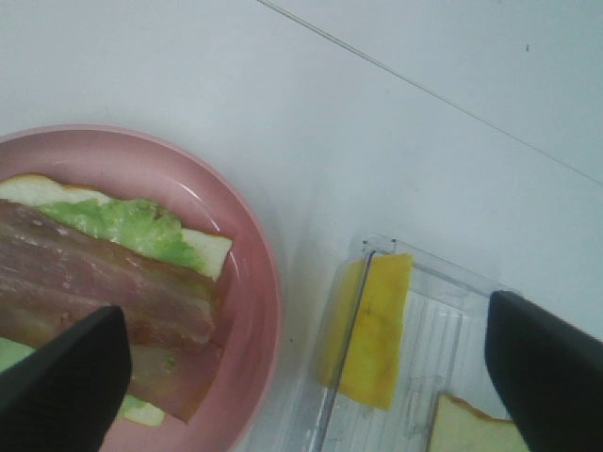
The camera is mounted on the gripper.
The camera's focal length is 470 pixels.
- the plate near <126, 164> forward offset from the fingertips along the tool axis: 0.172 meters
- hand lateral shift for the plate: 0.100 meters to the left
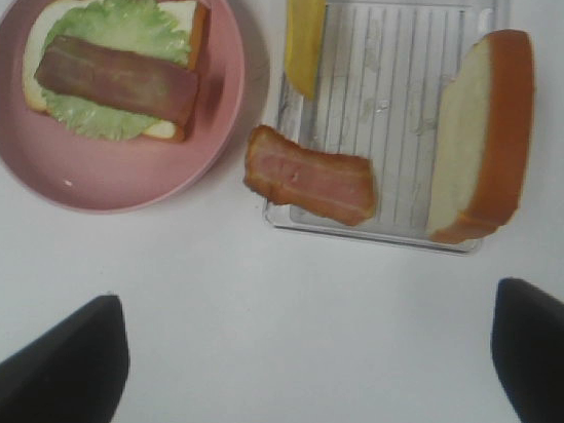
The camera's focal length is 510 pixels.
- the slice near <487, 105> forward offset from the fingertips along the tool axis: 0.120 meters
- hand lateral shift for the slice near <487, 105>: 0.084 meters to the right
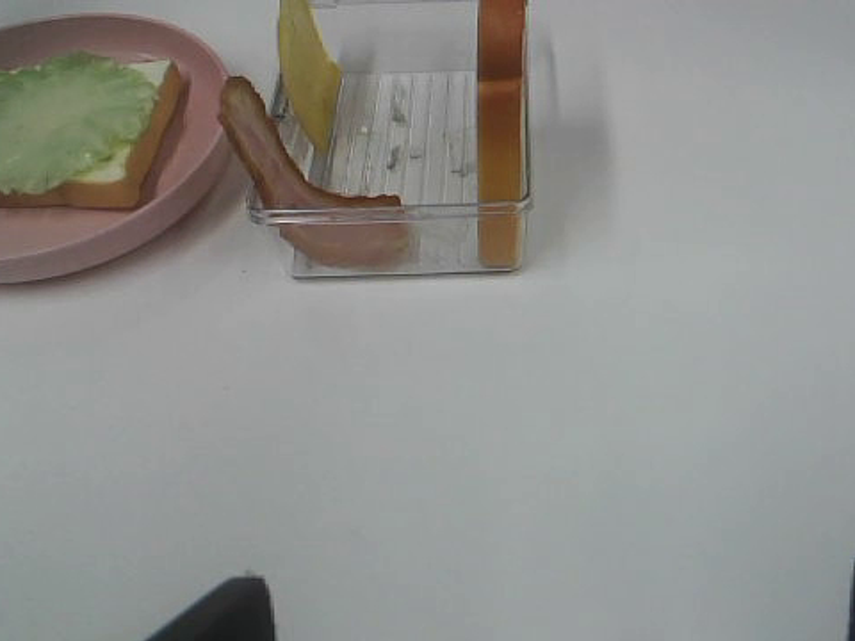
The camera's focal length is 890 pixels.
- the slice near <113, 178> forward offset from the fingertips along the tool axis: 0.373 meters
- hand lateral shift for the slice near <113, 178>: 0.216 meters to the left
